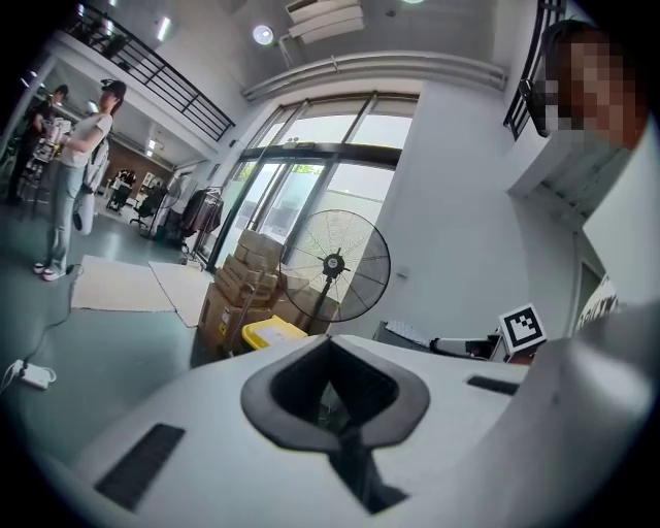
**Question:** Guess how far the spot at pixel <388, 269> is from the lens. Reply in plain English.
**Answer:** The distance between the lens and the spot at pixel <388, 269> is 103.8 centimetres.

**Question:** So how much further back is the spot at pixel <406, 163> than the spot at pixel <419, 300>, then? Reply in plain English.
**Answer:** The spot at pixel <406, 163> is farther from the camera than the spot at pixel <419, 300> by 26.2 centimetres.

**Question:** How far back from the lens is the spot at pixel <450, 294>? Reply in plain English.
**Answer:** The range from the camera to the spot at pixel <450, 294> is 105.1 centimetres.

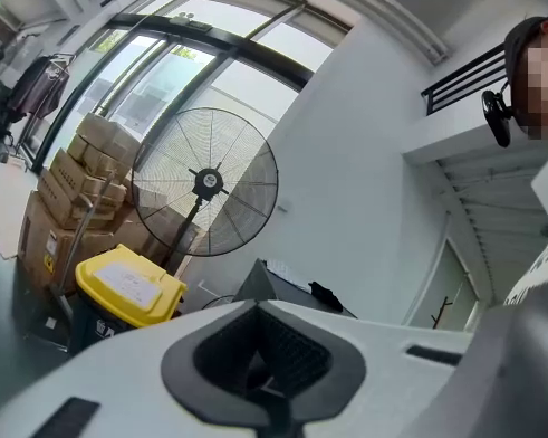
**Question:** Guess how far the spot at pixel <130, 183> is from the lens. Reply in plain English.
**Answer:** The distance between the lens and the spot at pixel <130, 183> is 78.8 centimetres.

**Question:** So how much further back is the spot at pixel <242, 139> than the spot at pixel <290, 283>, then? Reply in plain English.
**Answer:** The spot at pixel <242, 139> is farther from the camera than the spot at pixel <290, 283> by 13.7 centimetres.

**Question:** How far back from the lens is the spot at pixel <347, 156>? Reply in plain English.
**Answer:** The range from the camera to the spot at pixel <347, 156> is 136.9 centimetres.

